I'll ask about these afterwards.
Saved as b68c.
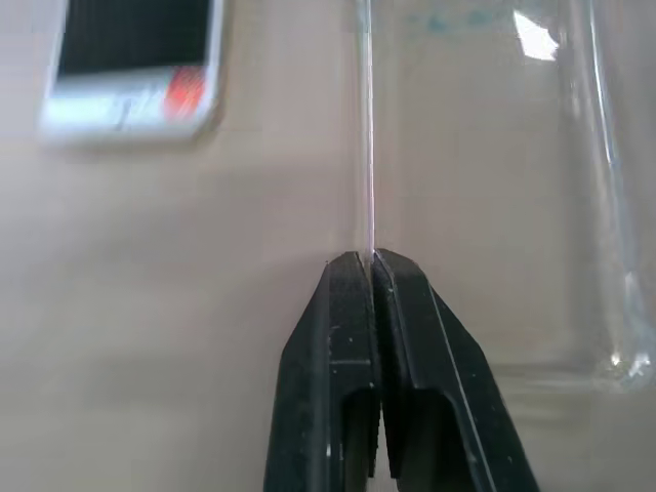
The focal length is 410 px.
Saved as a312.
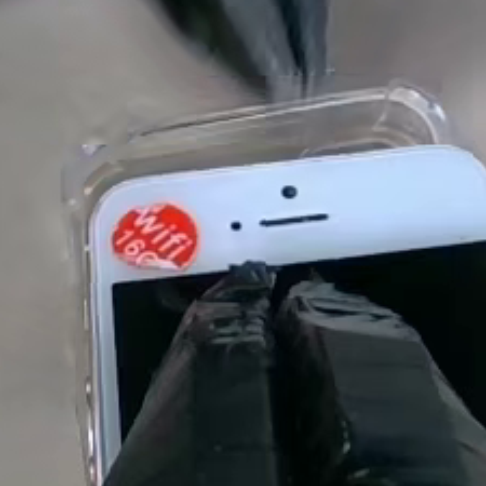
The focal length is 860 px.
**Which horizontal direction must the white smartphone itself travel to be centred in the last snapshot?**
left

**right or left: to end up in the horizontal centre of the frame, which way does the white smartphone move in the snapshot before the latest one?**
right

